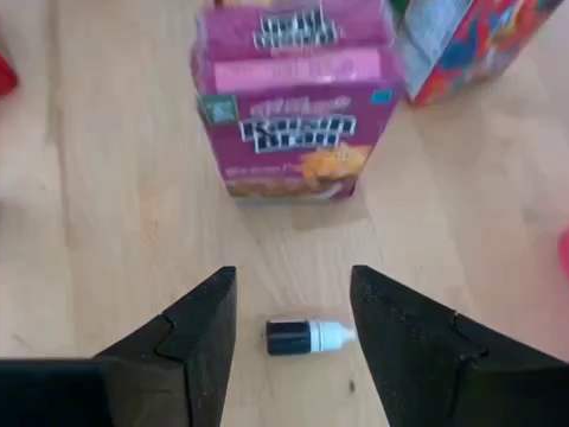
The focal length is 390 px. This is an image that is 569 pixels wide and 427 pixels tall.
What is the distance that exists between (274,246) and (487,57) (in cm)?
16.9

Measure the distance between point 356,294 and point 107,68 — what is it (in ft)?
0.821

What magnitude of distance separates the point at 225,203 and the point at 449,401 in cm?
19.3

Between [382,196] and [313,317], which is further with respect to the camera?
[382,196]

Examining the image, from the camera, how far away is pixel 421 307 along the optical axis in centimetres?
7.9

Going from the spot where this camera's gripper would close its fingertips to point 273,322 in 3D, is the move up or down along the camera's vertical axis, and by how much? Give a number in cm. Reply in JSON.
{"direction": "down", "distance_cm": 4.1}

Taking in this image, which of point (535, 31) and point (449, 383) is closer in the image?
point (449, 383)

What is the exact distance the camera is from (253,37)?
0.135 meters

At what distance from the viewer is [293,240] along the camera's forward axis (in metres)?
0.237

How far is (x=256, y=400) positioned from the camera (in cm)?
21.2

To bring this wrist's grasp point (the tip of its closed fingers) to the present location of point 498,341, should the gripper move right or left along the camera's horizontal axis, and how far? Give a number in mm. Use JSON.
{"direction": "right", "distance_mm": 33}

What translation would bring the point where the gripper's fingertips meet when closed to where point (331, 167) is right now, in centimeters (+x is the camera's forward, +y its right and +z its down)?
(8.3, 2.1, -4.2)

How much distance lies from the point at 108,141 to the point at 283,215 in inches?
5.03

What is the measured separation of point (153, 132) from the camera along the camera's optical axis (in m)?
0.253

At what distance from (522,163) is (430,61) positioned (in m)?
0.095

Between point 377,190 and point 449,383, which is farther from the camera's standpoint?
point 377,190

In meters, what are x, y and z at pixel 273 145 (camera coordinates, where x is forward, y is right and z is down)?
(0.165, -0.005, -0.029)

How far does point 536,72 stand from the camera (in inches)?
10.91

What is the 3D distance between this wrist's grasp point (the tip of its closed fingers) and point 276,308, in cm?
12.2

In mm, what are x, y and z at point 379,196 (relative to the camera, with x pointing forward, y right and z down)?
(247, 59, -11)

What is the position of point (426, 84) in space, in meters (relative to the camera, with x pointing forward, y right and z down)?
(0.241, 0.086, -0.079)

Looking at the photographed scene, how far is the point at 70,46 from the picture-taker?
267 millimetres

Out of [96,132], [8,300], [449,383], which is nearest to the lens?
[449,383]

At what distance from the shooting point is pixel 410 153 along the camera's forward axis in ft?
0.841

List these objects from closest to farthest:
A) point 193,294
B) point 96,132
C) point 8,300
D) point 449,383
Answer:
point 449,383, point 193,294, point 8,300, point 96,132

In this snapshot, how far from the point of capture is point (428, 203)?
24.8 cm

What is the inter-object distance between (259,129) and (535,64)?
23.4 cm
